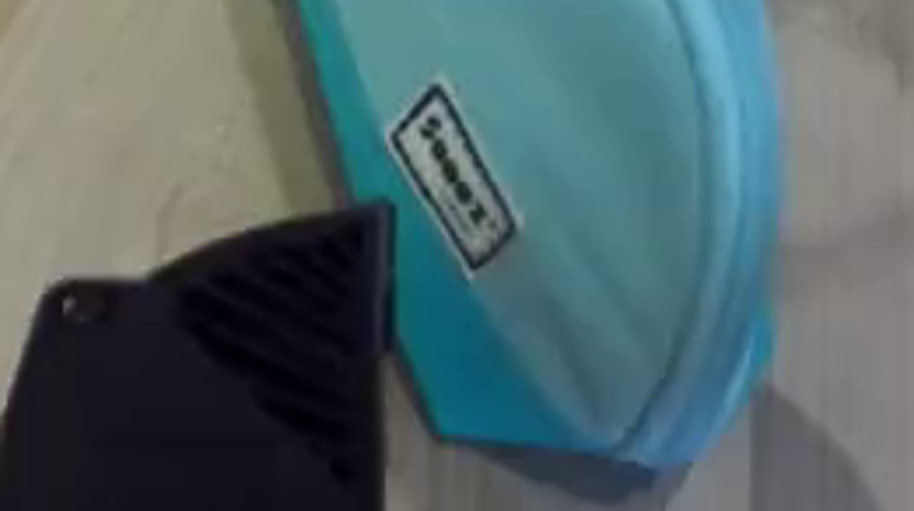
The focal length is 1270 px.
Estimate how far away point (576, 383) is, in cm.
21.9
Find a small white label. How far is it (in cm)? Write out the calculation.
Location: (432, 141)
Edges: (414, 107), (493, 256)
Apparent size = √((493 − 414)² + (256 − 107)²) = 169 px
True size ≈ 3.1 cm
Distance from the camera = focal length × true size / apparent size = 1270 × 3.1 / 169 = 23.3 cm
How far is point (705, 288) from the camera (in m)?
0.196
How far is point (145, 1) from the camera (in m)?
0.297
